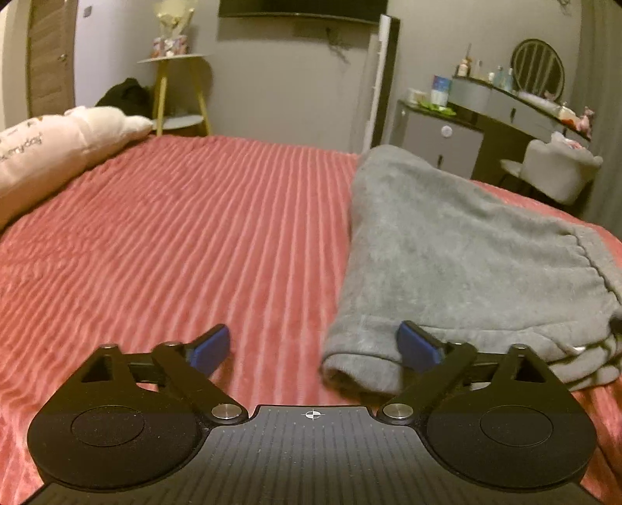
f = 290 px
| more distant: the grey vanity desk at (505, 101) or the yellow-legged side table at (161, 91) | the yellow-legged side table |
| more distant: point (316, 21) or the red ribbed bedspread at (175, 232) | point (316, 21) |
| more distant: point (91, 248) or point (452, 365) | point (91, 248) |
| more distant: point (138, 166) or point (322, 36) | point (322, 36) |
| camera depth of point (280, 178) | 38.2 cm |
| the grey vanity desk at (505, 101) / the red ribbed bedspread at (175, 232) distance | 159.1 cm |
| viewer distance to point (108, 157) | 39.6 cm |
